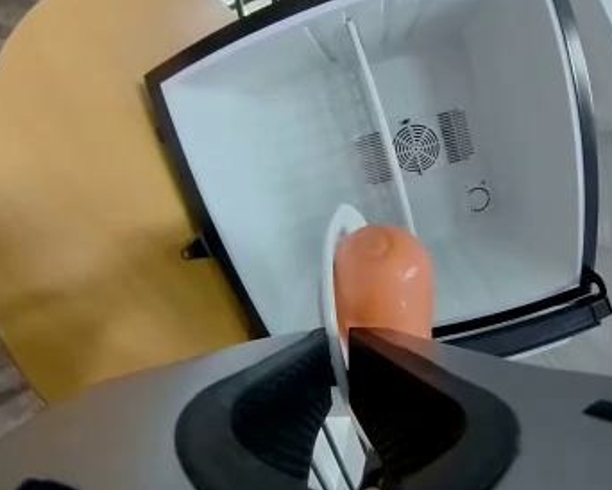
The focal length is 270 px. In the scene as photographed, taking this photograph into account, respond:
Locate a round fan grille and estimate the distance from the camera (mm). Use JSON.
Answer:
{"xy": [417, 145], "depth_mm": 409}

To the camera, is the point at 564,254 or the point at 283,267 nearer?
the point at 564,254

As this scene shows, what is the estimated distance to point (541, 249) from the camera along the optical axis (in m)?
0.303

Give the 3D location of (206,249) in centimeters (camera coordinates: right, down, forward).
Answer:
(-12.5, 0.8, 33.8)

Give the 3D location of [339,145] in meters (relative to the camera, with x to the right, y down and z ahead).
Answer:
(0.056, -0.173, 0.447)

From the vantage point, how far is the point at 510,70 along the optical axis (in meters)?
0.235

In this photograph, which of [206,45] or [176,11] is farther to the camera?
[176,11]

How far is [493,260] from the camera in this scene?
356 millimetres

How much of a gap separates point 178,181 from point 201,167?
5.1 cm

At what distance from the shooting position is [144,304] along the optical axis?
26.3cm

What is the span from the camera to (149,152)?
0.955 ft

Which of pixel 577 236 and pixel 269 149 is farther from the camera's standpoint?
pixel 269 149

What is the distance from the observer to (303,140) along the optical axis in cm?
45.4

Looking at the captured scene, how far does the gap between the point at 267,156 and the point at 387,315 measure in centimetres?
40.4

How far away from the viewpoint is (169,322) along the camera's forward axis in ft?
0.944

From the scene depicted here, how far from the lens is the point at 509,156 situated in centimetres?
33.1

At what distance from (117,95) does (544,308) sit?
568mm

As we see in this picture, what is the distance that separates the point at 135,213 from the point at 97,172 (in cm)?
5.7
